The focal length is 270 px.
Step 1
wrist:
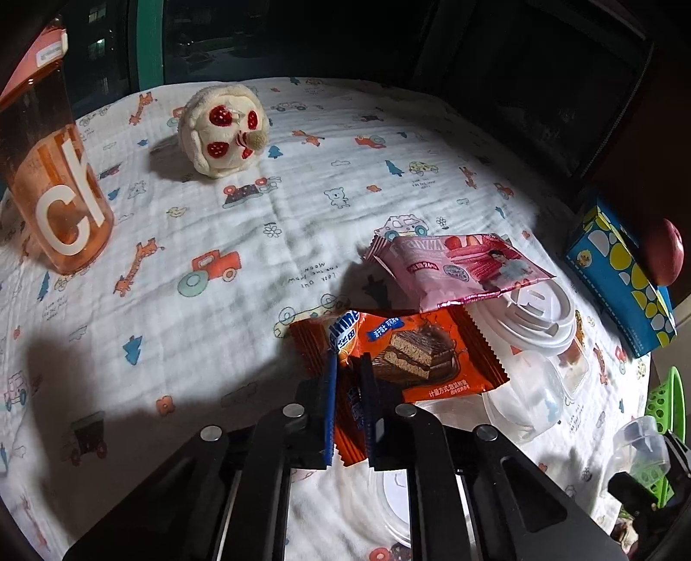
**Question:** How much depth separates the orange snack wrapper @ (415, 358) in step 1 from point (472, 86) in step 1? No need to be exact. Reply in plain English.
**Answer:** Seen from the camera, point (472, 86) in step 1 lies further off than the orange snack wrapper @ (415, 358) in step 1 by about 32 cm.

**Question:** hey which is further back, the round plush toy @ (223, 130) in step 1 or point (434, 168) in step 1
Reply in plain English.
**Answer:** Of the round plush toy @ (223, 130) in step 1 and point (434, 168) in step 1, the more remote from the camera is point (434, 168) in step 1.

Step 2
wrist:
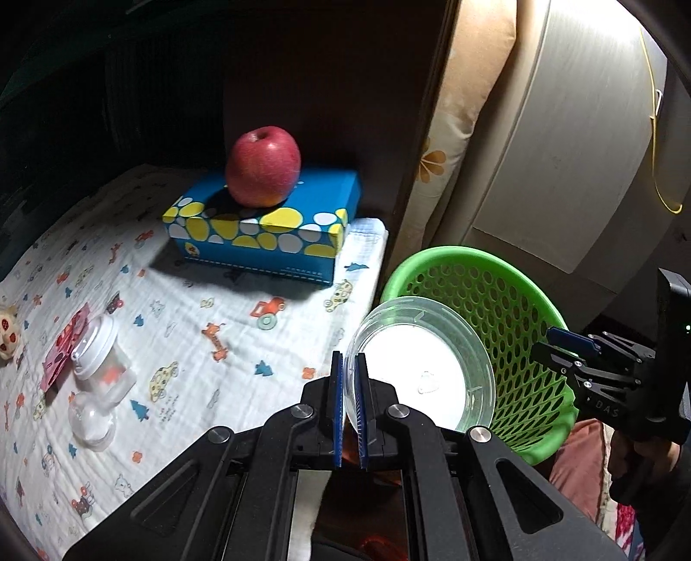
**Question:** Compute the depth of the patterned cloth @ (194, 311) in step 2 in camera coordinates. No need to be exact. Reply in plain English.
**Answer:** The estimated depth of the patterned cloth @ (194, 311) in step 2 from the camera is 28 cm.

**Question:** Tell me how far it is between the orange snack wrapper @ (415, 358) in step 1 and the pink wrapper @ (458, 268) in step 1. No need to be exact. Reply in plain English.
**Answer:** Straight-line distance, the orange snack wrapper @ (415, 358) in step 1 to the pink wrapper @ (458, 268) in step 1: 7 cm.

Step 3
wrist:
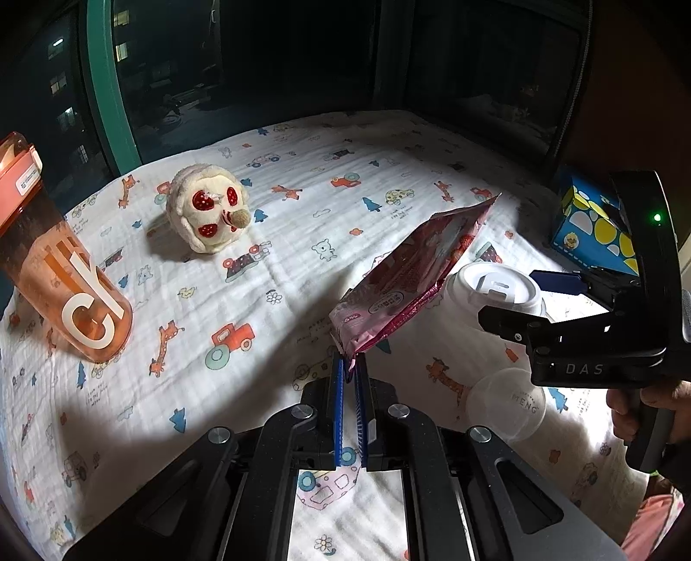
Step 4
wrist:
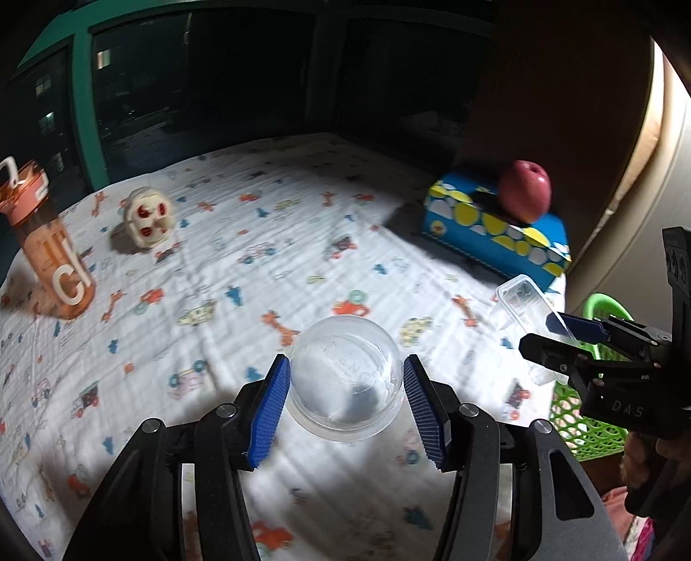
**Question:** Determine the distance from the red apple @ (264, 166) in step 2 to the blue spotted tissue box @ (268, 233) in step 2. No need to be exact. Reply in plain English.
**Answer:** The distance from the red apple @ (264, 166) in step 2 to the blue spotted tissue box @ (268, 233) in step 2 is 7 cm.

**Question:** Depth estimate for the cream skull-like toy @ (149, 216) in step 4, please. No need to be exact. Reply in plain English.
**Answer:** The camera sees the cream skull-like toy @ (149, 216) in step 4 at a depth of 28 cm.

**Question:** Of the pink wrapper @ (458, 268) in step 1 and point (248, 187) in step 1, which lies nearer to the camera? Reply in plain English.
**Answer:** Looking at the pink wrapper @ (458, 268) in step 1 and point (248, 187) in step 1, what sits nearer the lens is the pink wrapper @ (458, 268) in step 1.

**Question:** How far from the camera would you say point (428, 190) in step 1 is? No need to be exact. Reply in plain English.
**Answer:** The distance between the lens and point (428, 190) in step 1 is 26 cm.

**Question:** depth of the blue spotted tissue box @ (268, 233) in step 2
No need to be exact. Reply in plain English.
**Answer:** The camera is separated from the blue spotted tissue box @ (268, 233) in step 2 by 26 cm.

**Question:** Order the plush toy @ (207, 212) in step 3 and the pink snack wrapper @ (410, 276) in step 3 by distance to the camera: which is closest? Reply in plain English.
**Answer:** Of the pink snack wrapper @ (410, 276) in step 3 and the plush toy @ (207, 212) in step 3, the one nearer the lens is the pink snack wrapper.

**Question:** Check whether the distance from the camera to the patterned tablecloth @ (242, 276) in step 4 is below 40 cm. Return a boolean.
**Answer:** true

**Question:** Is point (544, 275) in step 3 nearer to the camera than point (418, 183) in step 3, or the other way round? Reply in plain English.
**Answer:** Between point (418, 183) in step 3 and point (544, 275) in step 3, the lens is nearest to point (544, 275) in step 3.

